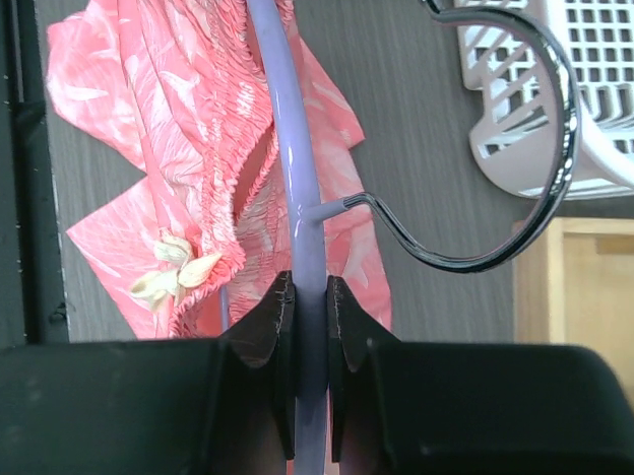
**How far from the camera would you say the spot at pixel 611,437 is? (in millimeters) Tell me briefly.**
It's 29mm away.

**How far from the camera would you say the spot at pixel 68,212 is? (in millimeters) Tell me briefly.**
It's 344mm away.

**How far from the camera would you say the spot at pixel 27,299 is? (in millimeters) Tell me briefly.**
It's 340mm away.

**How far from the camera would you say the spot at pixel 324,448 is? (in millimeters) Tell me briefly.**
It's 124mm away.

**How far from the camera would you say the spot at pixel 495,125 is? (in millimeters) Tell me briefly.**
It's 336mm away.

**How far from the camera would you say the spot at pixel 251,207 is? (in millimeters) Tell me briefly.**
It's 207mm away.

**What's the depth to the spot at pixel 139,147? (in millimeters) Tell me briefly.**
Somewhere near 328mm.

**Estimate the true distance between the spot at pixel 139,147 and the spot at pixel 251,207. (in millimeters) Tell me briefly.**
Just about 176mm.

